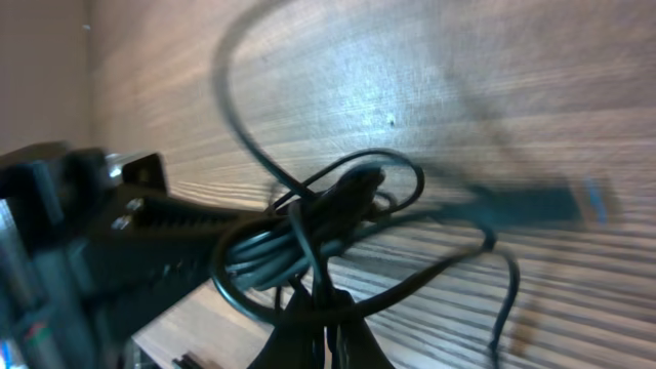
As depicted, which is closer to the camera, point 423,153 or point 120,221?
point 120,221

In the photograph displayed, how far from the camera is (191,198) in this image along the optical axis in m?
0.404

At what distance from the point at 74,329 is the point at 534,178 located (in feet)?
0.676

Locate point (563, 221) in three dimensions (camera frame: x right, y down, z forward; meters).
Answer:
(0.111, 0.018, 0.153)

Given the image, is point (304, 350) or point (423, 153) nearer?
point (304, 350)

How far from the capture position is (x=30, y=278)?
116 millimetres

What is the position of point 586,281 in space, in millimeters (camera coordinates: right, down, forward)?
(119, 44, 149)

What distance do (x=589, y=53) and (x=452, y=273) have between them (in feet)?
0.411

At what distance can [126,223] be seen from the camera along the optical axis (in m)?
0.134

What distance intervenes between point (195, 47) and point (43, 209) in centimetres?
30.3

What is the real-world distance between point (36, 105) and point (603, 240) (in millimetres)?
830

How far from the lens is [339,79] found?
238 millimetres

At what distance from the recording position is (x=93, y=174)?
15.1 cm

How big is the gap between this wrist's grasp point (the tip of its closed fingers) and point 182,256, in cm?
7.2

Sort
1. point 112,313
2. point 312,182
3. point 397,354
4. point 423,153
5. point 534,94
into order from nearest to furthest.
point 112,313, point 534,94, point 423,153, point 397,354, point 312,182

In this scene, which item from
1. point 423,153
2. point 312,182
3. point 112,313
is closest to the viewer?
point 112,313

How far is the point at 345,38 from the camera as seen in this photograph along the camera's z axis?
23.2 cm

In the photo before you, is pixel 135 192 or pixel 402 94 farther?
pixel 402 94

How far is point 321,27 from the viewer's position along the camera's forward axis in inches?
9.71

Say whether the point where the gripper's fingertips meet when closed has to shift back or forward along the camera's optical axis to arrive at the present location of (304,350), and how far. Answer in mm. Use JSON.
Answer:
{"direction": "back", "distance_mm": 33}

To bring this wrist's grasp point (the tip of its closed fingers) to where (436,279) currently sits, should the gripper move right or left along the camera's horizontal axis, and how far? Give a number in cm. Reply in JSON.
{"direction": "right", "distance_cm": 6.7}

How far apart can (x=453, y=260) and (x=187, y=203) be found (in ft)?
0.488

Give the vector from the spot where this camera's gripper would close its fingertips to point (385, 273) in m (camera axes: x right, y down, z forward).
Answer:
(0.041, 0.025, 0.126)

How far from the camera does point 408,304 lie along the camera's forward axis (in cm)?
21.1

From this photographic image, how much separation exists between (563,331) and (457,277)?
52 mm

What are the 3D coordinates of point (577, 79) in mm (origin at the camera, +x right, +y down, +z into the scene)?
(113, -47, 147)

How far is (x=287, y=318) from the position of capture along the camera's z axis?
0.073m
